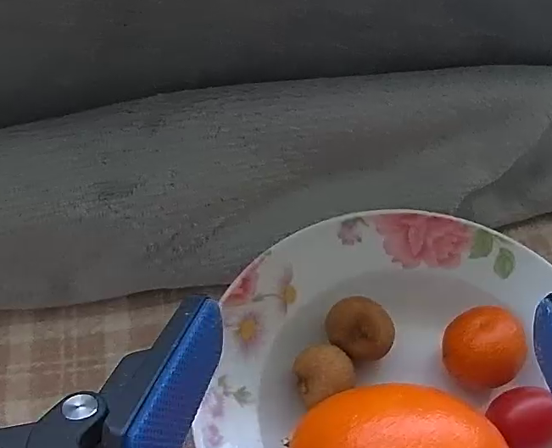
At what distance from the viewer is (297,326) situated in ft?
0.712

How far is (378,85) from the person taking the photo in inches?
9.28

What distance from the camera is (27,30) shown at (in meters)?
0.184

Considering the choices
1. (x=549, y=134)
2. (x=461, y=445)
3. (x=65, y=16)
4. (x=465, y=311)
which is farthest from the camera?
(x=549, y=134)

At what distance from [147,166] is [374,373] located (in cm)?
12.8

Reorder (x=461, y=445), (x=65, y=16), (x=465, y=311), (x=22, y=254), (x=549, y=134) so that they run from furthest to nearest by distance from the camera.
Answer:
(x=549, y=134) → (x=465, y=311) → (x=22, y=254) → (x=65, y=16) → (x=461, y=445)

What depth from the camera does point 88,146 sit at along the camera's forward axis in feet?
0.675

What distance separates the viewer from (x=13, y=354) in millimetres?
217

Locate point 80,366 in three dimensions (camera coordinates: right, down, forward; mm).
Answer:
(-90, 64, 218)

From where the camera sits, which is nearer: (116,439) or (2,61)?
(116,439)

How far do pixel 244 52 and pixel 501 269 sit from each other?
155mm

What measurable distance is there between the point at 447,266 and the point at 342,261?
5.0 cm

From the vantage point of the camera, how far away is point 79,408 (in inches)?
3.31

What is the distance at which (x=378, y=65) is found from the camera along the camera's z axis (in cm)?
24.0

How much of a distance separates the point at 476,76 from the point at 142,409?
0.229 meters

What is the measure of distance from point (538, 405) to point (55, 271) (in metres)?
0.207

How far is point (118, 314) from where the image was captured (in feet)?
0.774

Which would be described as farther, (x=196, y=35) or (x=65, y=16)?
(x=196, y=35)

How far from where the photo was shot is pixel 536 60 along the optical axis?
259 mm

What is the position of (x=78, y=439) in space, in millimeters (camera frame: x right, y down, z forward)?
(-33, 35, 76)

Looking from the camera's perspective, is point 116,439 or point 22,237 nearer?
point 116,439

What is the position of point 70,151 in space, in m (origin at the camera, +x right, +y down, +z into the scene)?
(-0.086, -0.028, 0.204)
